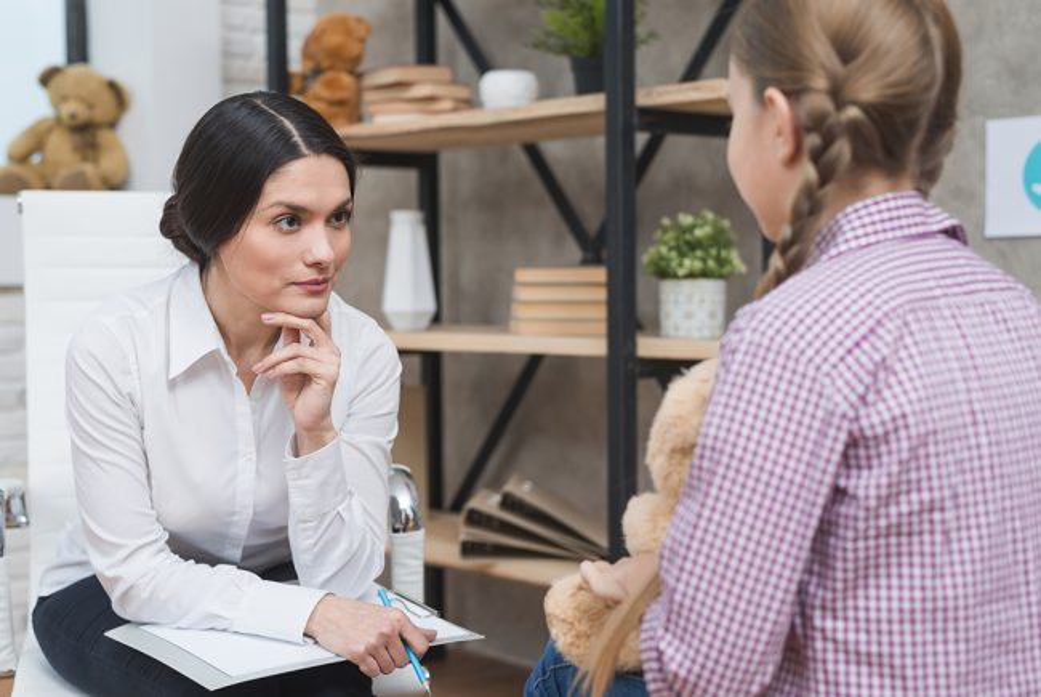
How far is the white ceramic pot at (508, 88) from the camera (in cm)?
253.3
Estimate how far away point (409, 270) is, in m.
2.801
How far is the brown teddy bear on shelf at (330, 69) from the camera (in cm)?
282.0
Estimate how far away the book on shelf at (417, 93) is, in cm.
266.0
